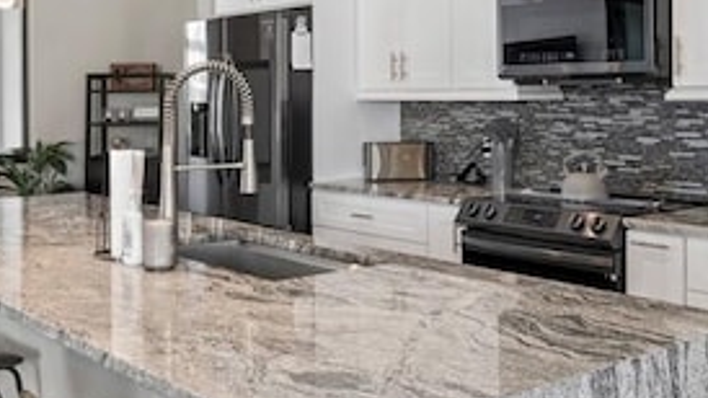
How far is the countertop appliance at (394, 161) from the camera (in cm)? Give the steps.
Endpoints: (362, 162), (434, 160)
True span ≈ 37.7 cm
Span in the image = √((434 − 362)² + (162 − 160)²) = 72 px
Focal length ≈ 930 px
Depth = focal length × true span ÷ span in the image = 930 × 37.7 ÷ 72 = 487.0 cm
